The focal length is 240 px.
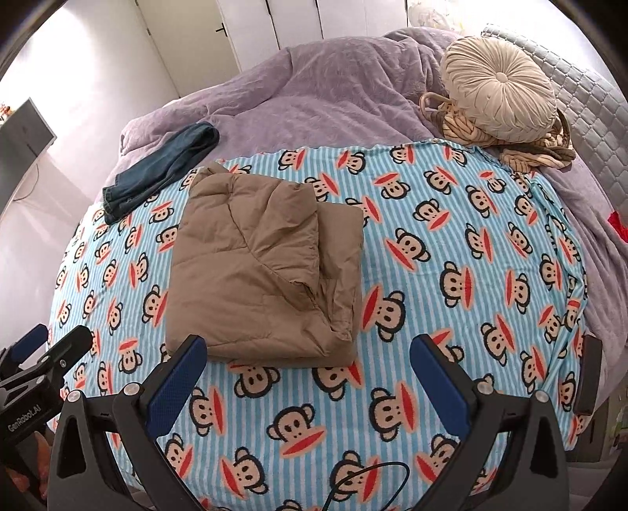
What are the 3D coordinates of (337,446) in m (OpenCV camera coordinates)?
(0.041, 0.243, 0.255)

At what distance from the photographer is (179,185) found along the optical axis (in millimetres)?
561

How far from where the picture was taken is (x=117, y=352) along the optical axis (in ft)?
1.170

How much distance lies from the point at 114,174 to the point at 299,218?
0.909 meters

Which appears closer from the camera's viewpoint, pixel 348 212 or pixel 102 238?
pixel 348 212

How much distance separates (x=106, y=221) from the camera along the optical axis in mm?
526

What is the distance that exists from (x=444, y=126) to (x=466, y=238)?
0.345 meters

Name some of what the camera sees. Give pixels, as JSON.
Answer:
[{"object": "round cream pleated cushion", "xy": [499, 89]}, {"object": "knotted rope cushion", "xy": [522, 153]}, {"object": "grey quilted headboard", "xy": [589, 117]}]

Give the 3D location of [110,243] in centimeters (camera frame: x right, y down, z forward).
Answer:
(-55.8, -6.6, 50.2)

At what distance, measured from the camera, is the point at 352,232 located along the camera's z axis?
1.051 ft

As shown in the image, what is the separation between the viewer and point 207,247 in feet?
1.010

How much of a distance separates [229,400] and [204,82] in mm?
2890

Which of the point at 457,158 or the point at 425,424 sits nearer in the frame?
the point at 425,424

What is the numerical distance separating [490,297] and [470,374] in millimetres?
137

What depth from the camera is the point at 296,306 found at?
28.9 centimetres

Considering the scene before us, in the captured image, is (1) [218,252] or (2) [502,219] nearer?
(1) [218,252]

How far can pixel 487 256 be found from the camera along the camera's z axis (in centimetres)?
35.4

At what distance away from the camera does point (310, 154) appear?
1.754ft
